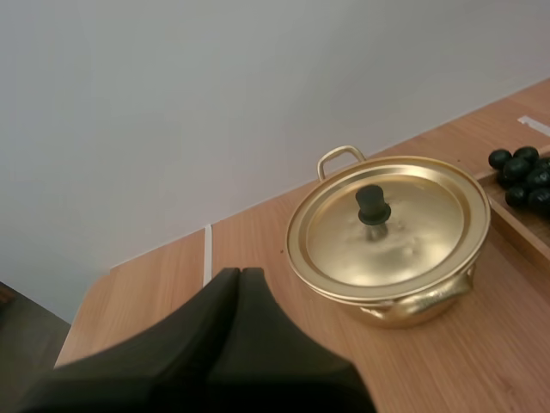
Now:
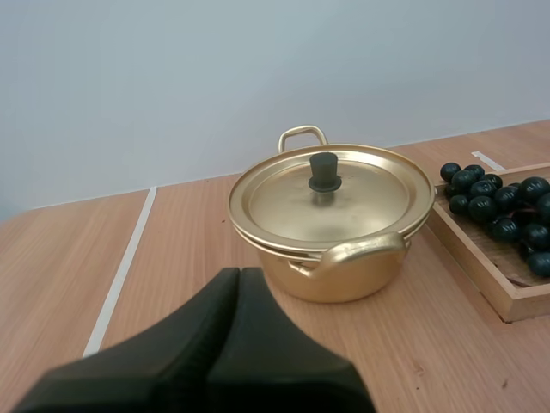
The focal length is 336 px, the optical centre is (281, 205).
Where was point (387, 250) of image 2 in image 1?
[455, 295]
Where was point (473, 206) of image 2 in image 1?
[534, 201]
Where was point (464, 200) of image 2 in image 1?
[522, 193]
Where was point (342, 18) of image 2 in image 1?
[351, 23]
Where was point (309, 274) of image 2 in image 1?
[382, 316]
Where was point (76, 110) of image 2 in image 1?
[125, 177]
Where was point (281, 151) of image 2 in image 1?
[322, 179]
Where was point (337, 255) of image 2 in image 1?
[408, 308]
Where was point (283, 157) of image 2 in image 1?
[325, 185]
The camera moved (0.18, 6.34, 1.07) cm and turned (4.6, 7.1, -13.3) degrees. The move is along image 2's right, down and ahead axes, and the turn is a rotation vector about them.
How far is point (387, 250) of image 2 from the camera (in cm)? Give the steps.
Match in image 1: (455, 295)
Lens distortion: small
With the camera's turn undone = (455, 295) rotated by (-4.6, -7.1, 13.3) degrees = (382, 352)
Shift in y = 352 - 250 = 102 px
Pixels from centre = 352 - 205 = 147 px
Depth = (focal length · move down - pixels from centre · move ahead) / shift = (336 · 6.34 - 147 · 1.07) / 102 = (2130.24 - 157.29) / 102 = 1972.95 / 102 = 19.3 cm
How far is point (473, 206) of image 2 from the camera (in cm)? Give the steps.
Match in image 1: (534, 201)
Lens distortion: small
With the camera's turn undone = (534, 201) rotated by (-4.6, -7.1, 13.3) degrees = (468, 277)
Shift in y = 277 - 206 = 71 px
Pixels from centre = 277 - 205 = 72 px
Depth = (focal length · move down - pixels from centre · move ahead) / shift = (336 · 6.34 - 72 · 1.07) / 71 = (2130.24 - 77.04) / 71 = 2053.2 / 71 = 28.9 cm
